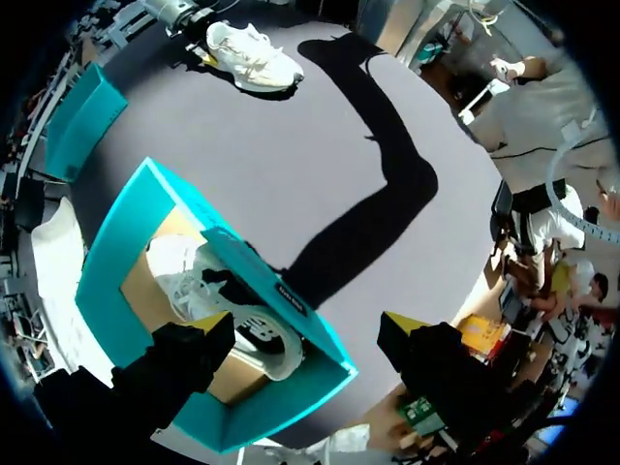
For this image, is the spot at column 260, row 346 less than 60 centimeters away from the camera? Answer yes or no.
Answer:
Yes.
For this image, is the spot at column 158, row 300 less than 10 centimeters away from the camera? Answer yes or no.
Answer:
No.
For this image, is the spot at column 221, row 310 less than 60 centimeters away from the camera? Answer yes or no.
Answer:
Yes.
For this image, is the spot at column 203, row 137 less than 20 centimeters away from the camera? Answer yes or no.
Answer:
No.
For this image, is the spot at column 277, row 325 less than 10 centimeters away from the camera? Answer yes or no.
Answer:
No.
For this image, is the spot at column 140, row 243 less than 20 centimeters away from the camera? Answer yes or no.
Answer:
No.
